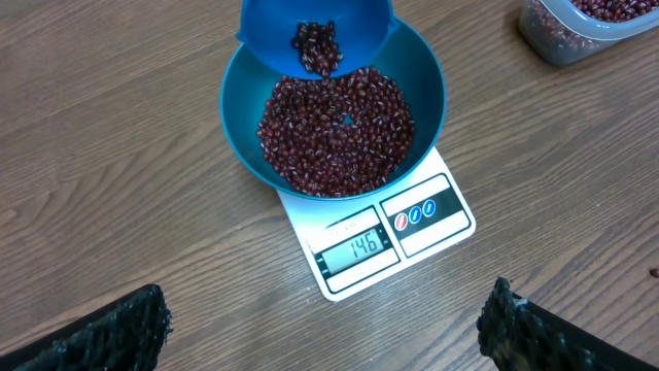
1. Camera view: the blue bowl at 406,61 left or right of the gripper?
right
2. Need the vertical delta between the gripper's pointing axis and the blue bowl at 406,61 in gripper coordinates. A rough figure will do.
43 mm up
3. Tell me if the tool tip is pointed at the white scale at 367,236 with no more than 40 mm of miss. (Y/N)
N
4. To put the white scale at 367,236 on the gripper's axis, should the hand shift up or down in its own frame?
down
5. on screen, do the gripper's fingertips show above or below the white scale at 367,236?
below
